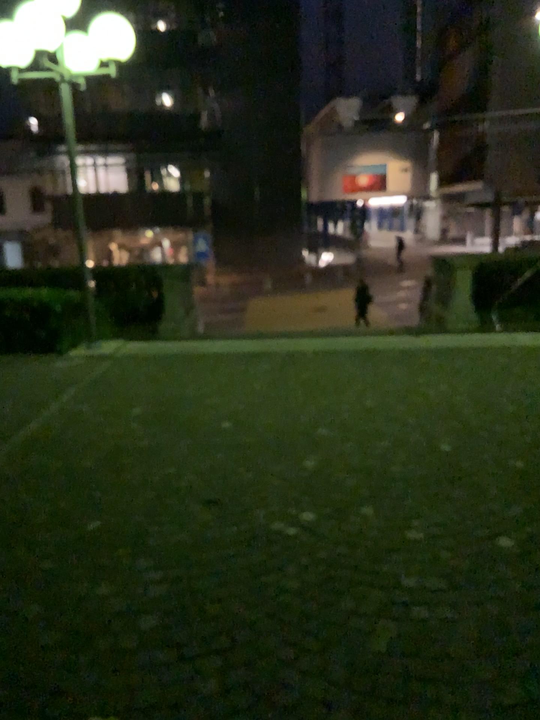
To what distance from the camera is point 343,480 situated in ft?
12.0

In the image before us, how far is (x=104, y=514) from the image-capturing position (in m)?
3.29

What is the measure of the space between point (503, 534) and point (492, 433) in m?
1.49

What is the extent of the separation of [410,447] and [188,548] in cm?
184

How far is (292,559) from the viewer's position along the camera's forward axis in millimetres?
2785

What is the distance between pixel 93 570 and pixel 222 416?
2.27 metres

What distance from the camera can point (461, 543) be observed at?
2896 millimetres

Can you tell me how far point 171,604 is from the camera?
2496mm

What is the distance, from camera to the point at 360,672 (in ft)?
6.82

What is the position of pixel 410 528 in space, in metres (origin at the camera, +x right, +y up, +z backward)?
(0.71, -0.88, -3.04)

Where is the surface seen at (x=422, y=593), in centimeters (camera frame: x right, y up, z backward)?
(63, -99, -251)

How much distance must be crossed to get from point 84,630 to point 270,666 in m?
0.76

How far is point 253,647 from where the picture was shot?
7.31 feet

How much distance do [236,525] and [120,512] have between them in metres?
0.66

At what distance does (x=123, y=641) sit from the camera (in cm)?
229

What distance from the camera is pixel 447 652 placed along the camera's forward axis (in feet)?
7.13

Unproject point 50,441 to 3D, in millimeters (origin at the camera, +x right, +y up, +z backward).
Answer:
(-1581, -648, -4422)
